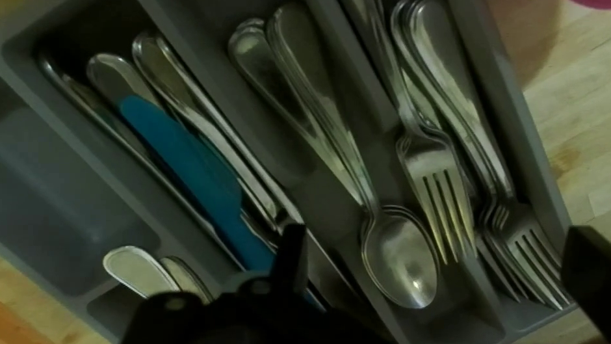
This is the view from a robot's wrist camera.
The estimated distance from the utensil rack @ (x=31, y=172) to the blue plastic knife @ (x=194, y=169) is ninety millimetres.
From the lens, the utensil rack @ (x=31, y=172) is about two hundred sixty-four millimetres away.
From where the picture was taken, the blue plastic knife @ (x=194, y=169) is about two hundred forty-six millimetres away.
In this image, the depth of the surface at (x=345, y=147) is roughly two hundred sixty millimetres.
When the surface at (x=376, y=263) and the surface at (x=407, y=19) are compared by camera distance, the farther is the surface at (x=376, y=263).
